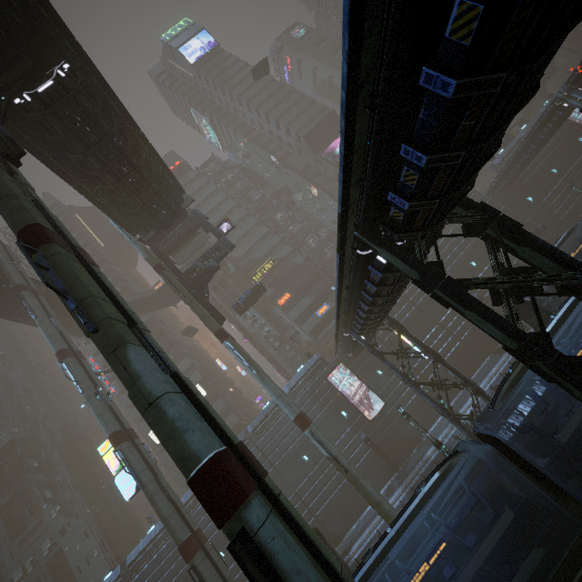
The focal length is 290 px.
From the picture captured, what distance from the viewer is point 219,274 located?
54.1 metres

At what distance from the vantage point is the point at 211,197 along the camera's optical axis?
188 feet

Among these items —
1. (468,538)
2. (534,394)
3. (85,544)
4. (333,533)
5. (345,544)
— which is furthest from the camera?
(85,544)

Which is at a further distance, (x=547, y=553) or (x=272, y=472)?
(x=272, y=472)

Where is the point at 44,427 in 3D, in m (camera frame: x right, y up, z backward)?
(-44.04, -24.41, -51.91)

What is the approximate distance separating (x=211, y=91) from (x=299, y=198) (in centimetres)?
3883

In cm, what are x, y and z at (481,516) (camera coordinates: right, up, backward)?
(638, -754, -975)

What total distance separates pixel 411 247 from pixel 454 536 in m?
8.90

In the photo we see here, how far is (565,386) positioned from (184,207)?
26299 millimetres

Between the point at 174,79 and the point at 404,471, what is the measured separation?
9863cm

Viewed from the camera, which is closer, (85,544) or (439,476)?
(439,476)

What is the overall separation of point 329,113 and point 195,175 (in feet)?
97.5

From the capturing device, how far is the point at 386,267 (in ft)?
33.2

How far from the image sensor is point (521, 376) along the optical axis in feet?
34.0

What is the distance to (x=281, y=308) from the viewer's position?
155ft

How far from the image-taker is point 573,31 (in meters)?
73.9

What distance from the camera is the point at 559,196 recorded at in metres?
36.9

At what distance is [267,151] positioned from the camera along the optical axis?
213ft

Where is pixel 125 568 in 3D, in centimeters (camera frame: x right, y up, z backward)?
(-1726, -2889, -3027)

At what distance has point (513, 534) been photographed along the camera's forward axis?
33.1ft

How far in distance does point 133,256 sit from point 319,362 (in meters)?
57.6

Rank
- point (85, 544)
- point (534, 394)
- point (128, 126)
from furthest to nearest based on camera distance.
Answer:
point (85, 544) > point (128, 126) > point (534, 394)
